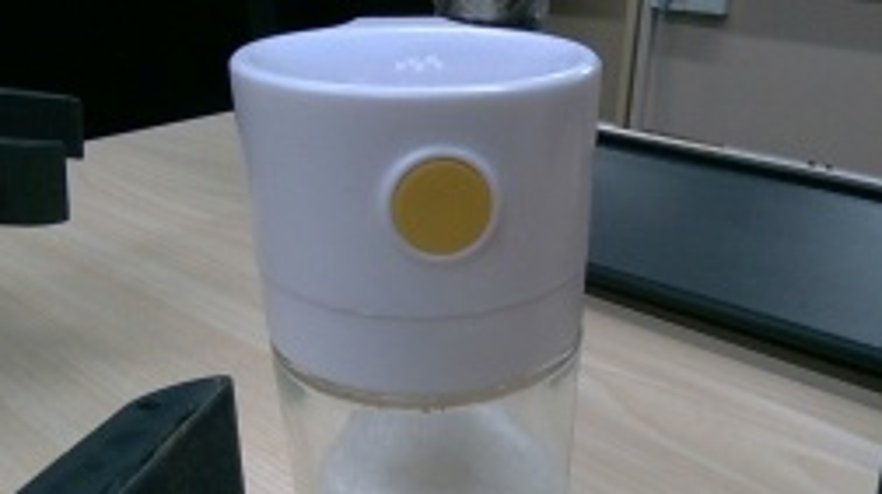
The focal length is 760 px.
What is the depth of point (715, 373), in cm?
29.0
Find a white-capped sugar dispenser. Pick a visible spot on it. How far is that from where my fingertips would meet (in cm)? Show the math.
Where the fingertips would meet: pixel (549, 406), depth ≈ 11.2 cm
White-capped sugar dispenser: pixel (425, 338), depth ≈ 12.0 cm
Ahead = object depth - fingertip depth = 12.0 - 11.2 = 0.8 cm
Right of the fingertips ≈ -1.9 cm
Down from the fingertips ≈ -1.0 cm
Distance = sqrt(ahead^2 + right^2 + down^2) = sqrt(0.8^2 + (-1.9)^2 + (-1.0)^2) = 2.3 cm
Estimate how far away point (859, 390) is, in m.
0.281
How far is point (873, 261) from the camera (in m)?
0.357
